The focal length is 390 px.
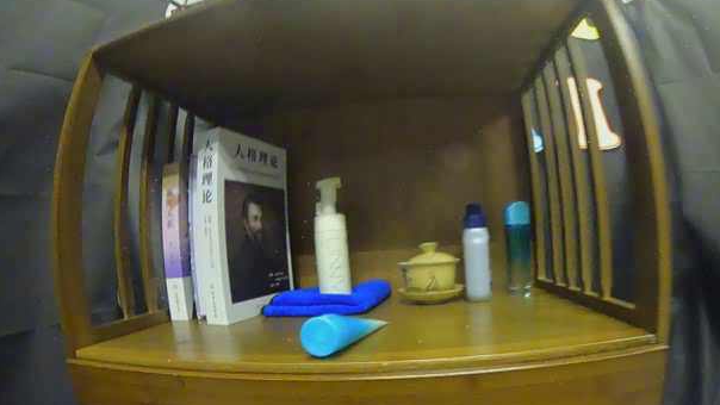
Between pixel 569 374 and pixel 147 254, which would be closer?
pixel 569 374

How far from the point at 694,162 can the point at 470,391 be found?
1117 millimetres

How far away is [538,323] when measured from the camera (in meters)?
0.31

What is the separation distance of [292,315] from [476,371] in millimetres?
292

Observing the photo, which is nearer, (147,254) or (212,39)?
(212,39)

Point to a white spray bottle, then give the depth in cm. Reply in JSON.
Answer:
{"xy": [331, 238], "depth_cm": 53.8}

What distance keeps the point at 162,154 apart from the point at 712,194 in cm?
126.3

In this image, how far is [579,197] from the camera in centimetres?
38.0

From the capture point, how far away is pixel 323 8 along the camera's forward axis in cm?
36.9

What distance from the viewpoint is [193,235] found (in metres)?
0.48

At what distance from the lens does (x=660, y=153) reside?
222mm

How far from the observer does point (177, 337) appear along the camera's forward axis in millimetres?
368

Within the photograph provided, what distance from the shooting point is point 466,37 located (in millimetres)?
434

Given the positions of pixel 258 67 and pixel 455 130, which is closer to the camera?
pixel 258 67

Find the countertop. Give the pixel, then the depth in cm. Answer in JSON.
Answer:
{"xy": [476, 328], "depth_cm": 31.9}

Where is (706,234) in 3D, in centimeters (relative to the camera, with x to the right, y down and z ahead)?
(94.1, 3.7, 76.9)

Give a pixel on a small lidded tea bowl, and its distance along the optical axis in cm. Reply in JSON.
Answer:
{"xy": [430, 273], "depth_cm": 47.8}

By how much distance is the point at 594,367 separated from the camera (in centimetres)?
20.6

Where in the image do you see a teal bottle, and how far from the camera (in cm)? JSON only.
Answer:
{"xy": [517, 248], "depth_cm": 49.9}

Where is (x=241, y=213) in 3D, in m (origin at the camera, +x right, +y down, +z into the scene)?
(-0.157, 0.011, 0.505)

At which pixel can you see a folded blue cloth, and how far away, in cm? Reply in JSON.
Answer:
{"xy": [322, 304], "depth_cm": 46.9}

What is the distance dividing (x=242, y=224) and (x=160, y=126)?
0.23 m
